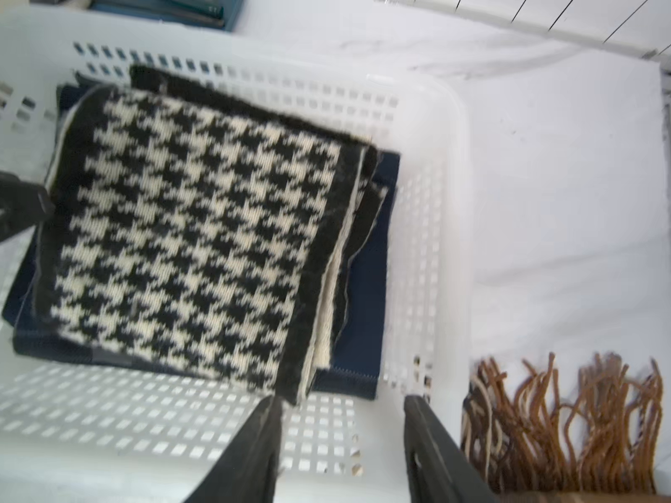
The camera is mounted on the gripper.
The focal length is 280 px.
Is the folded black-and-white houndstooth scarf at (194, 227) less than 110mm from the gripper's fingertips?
No
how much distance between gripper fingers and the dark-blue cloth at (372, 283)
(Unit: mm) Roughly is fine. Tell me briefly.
roughly 168mm
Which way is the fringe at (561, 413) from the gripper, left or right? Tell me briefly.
That's right.
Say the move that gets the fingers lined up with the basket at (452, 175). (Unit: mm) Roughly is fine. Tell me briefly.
73mm right and 44mm up.
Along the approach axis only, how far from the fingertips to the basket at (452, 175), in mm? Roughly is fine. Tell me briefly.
About 138mm, forward only.
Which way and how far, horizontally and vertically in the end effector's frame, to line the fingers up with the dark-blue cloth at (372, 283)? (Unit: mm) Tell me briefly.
Shift 23mm right and 54mm down.
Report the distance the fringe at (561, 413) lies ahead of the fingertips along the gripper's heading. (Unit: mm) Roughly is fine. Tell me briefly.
Estimated 112mm.
